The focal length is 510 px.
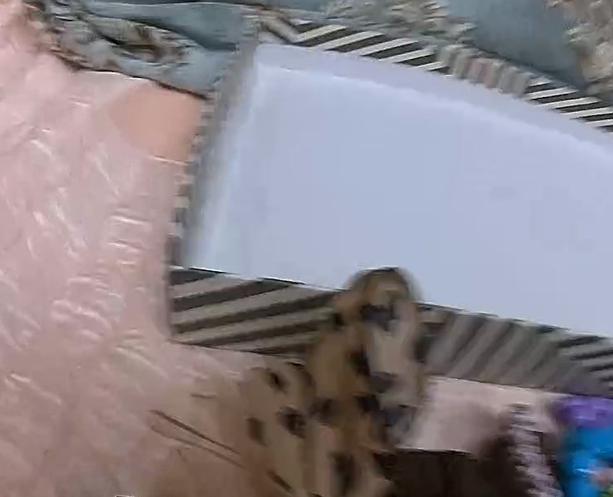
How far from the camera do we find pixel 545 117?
1.064 ft

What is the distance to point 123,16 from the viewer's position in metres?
0.323

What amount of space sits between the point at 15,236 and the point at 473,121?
0.267 metres

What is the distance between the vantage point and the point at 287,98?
0.939 ft

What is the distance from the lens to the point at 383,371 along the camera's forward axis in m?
0.106

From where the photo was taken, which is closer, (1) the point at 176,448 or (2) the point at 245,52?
(1) the point at 176,448

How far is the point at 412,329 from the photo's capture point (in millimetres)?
108

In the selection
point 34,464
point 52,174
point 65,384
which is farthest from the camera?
point 52,174

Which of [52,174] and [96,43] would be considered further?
[96,43]

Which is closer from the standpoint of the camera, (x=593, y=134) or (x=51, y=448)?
(x=51, y=448)

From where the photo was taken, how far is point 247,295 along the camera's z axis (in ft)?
0.453

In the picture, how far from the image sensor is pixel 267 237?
7.93 inches

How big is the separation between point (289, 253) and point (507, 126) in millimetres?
203

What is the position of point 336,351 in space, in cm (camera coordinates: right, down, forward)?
(0.7, 2.3, 11.3)

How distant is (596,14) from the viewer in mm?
340

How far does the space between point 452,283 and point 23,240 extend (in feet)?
0.547

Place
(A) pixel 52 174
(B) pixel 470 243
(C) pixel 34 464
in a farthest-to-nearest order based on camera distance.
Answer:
(B) pixel 470 243 > (A) pixel 52 174 > (C) pixel 34 464

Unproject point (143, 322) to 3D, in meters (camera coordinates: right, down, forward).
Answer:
(-0.054, 0.023, 0.160)

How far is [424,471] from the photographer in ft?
0.393

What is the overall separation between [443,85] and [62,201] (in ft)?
0.803

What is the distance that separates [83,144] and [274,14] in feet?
0.627

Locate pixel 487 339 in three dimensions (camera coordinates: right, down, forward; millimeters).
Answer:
(55, 26, 145)

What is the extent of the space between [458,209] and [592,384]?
10.7 cm
